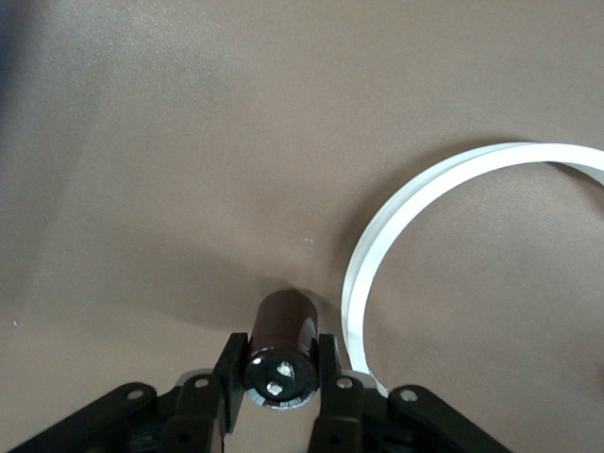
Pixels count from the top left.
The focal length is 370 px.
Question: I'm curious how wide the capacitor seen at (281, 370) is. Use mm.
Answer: about 27 mm

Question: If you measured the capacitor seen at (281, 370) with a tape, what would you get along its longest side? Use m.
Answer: about 0.053 m

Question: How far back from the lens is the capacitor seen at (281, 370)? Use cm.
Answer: about 13.7 cm

